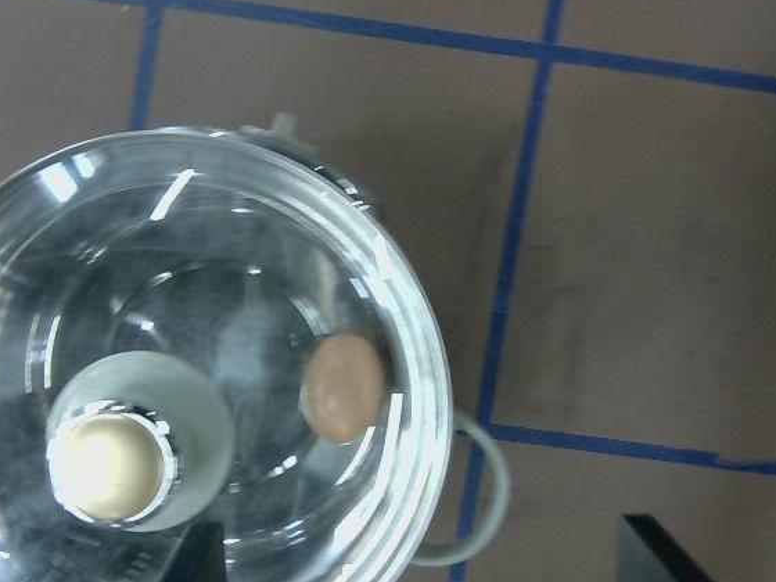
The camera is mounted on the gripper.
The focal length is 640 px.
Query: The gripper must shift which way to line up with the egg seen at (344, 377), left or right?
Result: left
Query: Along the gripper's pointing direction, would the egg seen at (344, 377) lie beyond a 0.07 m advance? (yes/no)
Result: Yes.
